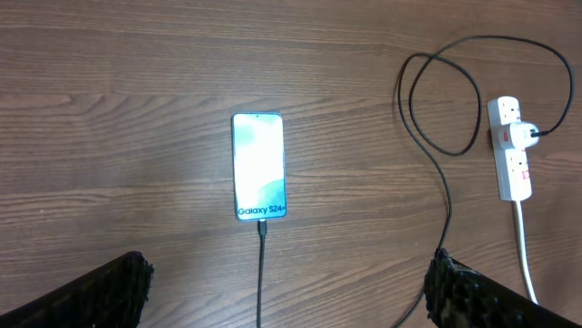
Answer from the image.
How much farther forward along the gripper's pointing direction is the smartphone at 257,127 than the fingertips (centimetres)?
roughly 35.5 cm
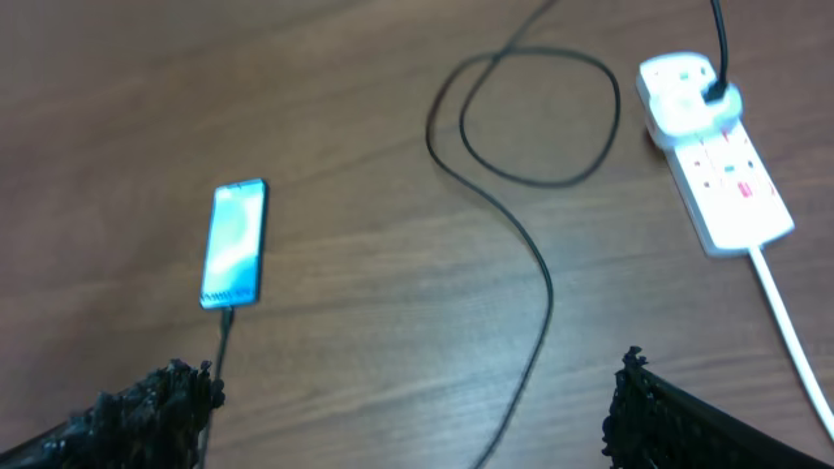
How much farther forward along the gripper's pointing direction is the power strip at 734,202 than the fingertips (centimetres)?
roughly 26.7 cm
